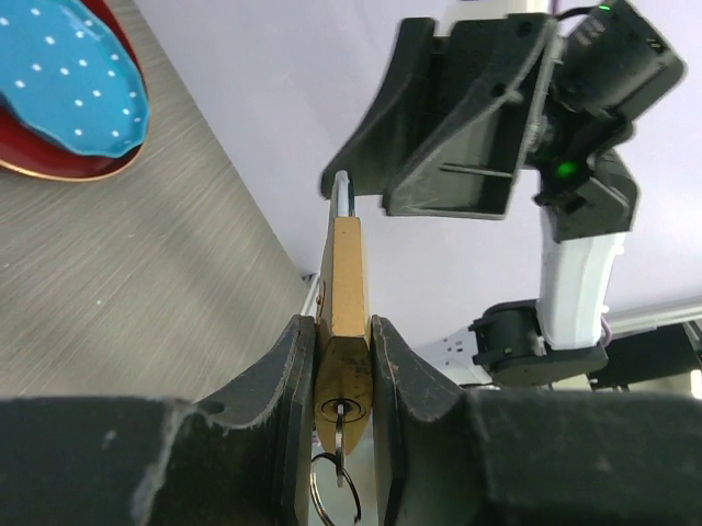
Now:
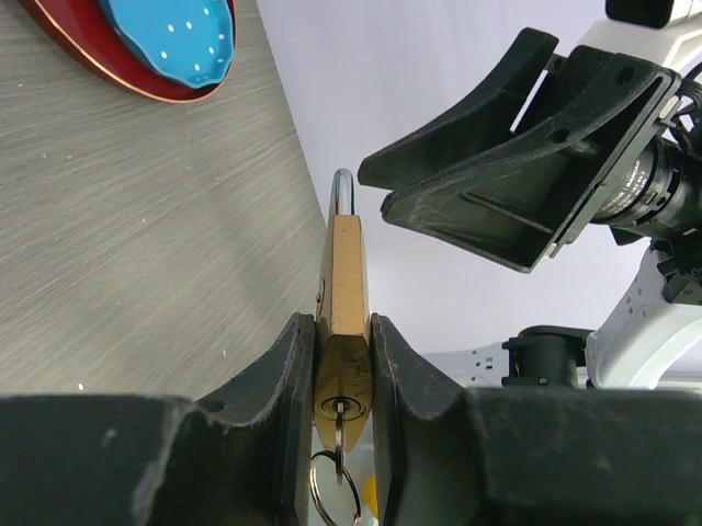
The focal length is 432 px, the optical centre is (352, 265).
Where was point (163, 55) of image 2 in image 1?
[78, 132]
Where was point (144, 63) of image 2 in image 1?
[59, 147]
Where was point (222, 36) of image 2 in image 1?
[133, 94]
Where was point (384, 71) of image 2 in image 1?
[304, 88]
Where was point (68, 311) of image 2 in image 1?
hidden
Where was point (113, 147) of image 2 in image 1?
[49, 240]
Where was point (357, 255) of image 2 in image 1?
moved
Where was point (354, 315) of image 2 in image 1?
moved
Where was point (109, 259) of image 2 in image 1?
[73, 351]
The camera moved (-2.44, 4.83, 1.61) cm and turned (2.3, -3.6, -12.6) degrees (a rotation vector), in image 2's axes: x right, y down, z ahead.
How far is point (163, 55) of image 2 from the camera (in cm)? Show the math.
Same point in image 1: (78, 132)
Lens distortion: small
Without the rotation = (78, 132) rotated by (-2.3, 3.6, 12.6) degrees = (149, 104)
Disparity in y = 104 - 55 = 49 px
Pixels from centre = 104 - 265 = -161 px
Depth = (focal length * move down - pixels from centre * move ahead) / disparity = (432 * 4.83 - (-161) * 1.61) / 49 = (2086.56 - (-259.21)) / 49 = 2345.77 / 49 = 47.9 cm
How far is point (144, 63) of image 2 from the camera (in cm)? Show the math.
Same point in image 1: (59, 147)
Lens distortion: small
Without the rotation = (59, 147) rotated by (-2.3, 3.6, 12.6) degrees = (129, 114)
Disparity in y = 114 - 63 = 51 px
Pixels from centre = 114 - 265 = -151 px
Depth = (focal length * move down - pixels from centre * move ahead) / disparity = (432 * 4.83 - (-151) * 1.61) / 51 = (2086.56 - (-243.11)) / 51 = 2329.67 / 51 = 45.7 cm
